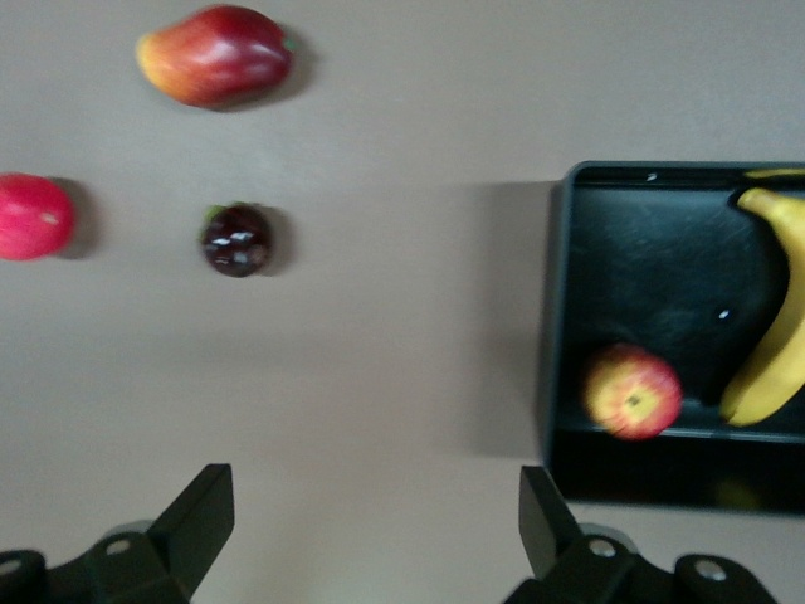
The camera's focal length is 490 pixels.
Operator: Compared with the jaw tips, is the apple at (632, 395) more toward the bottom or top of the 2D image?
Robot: top
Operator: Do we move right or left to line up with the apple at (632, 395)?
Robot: right
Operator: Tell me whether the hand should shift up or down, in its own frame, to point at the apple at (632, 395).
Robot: down
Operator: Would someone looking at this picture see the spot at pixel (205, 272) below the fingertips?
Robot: no
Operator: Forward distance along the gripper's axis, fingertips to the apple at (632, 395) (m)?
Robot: 0.202 meters
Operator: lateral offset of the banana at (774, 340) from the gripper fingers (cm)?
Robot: 30.3 centimeters to the right
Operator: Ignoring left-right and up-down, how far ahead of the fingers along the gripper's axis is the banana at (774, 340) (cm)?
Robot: 22.4 centimeters
